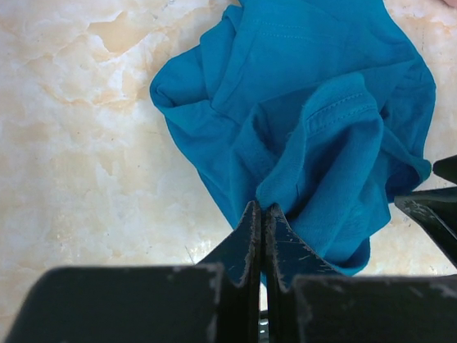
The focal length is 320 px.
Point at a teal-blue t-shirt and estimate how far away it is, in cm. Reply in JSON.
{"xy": [340, 141], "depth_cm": 17.1}
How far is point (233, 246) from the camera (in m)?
0.093
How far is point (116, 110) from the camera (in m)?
0.251
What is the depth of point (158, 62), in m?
0.256
